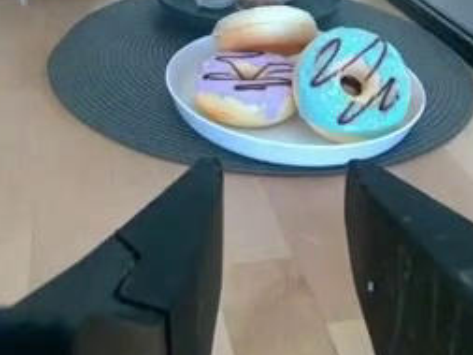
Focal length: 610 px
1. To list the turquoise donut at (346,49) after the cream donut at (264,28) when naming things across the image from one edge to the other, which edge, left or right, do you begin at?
left
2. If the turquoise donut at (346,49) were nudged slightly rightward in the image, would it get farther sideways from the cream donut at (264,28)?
yes
